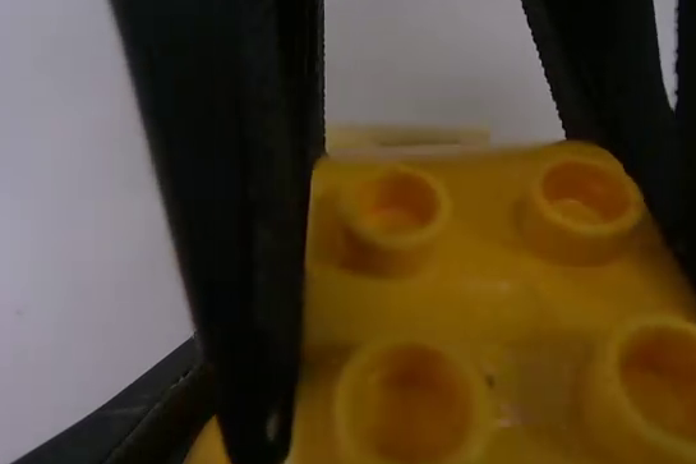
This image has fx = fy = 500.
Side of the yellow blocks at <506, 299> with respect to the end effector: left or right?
Right.
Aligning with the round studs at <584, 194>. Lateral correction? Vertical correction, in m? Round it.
Right 0.02 m, up 0.05 m.
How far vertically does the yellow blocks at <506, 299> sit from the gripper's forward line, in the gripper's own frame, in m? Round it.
Up 0.04 m.
